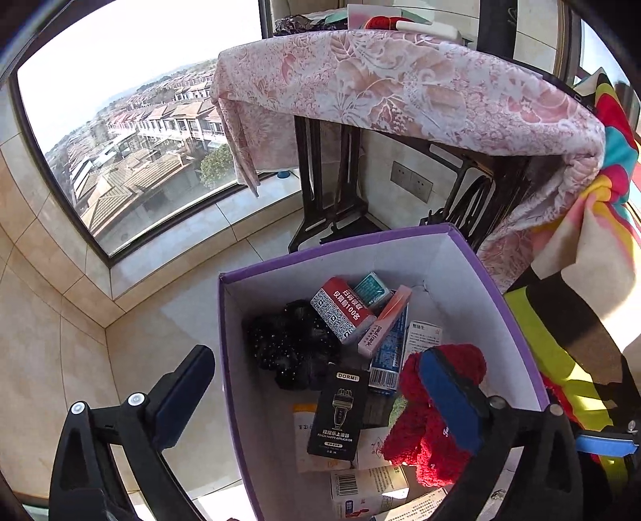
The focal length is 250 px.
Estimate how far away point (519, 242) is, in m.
0.24
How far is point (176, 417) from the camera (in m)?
0.06
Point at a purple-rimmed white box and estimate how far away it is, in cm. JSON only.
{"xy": [455, 295], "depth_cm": 24.1}
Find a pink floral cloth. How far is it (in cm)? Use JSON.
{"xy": [419, 85], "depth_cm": 16.9}
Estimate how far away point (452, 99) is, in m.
0.15
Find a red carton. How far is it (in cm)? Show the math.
Position in the image: (339, 306)
Edges: (321, 287), (363, 335)
Apparent span = √((363 - 321)² + (335 - 287)²) = 64 px
Real span ≈ 6.1 cm
Depth = focal length · real span / apparent span = 250 · 6.1 / 64 = 23.8 cm
